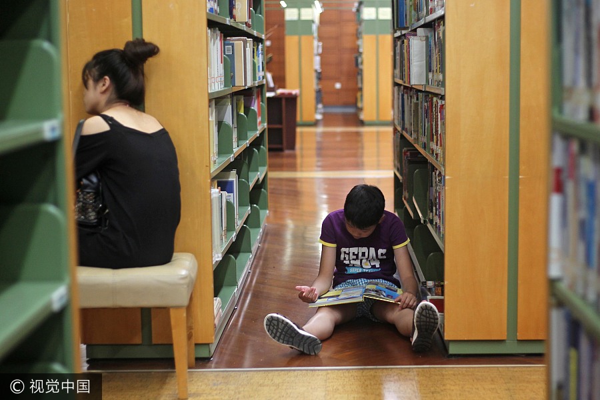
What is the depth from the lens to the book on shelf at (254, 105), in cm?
544.5
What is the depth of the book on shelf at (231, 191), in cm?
401.2
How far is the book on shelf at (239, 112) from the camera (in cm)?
473.4
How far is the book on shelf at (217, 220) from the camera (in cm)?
337.9
